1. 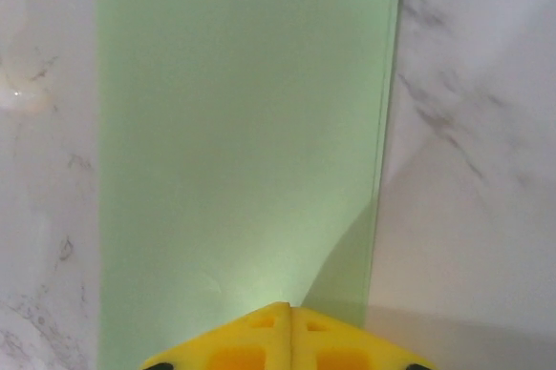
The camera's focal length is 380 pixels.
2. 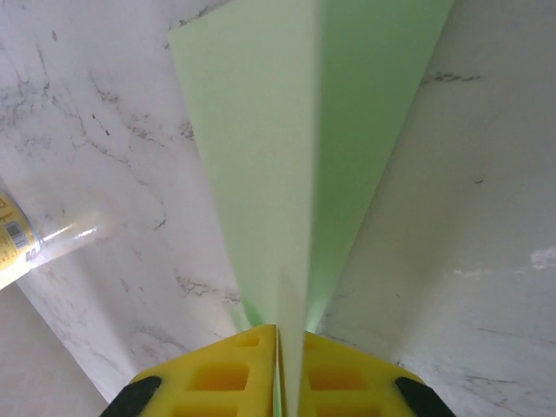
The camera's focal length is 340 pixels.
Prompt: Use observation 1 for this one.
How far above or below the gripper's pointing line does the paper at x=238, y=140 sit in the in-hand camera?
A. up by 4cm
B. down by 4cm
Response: A. up by 4cm

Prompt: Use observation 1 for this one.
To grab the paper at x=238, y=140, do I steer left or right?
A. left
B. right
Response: A. left

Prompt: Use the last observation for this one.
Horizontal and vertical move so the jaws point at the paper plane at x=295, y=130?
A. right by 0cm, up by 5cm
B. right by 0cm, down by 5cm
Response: A. right by 0cm, up by 5cm

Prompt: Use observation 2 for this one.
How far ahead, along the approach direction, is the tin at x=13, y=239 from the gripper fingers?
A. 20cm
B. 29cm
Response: A. 20cm

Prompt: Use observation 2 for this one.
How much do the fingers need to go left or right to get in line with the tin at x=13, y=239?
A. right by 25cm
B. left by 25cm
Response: B. left by 25cm

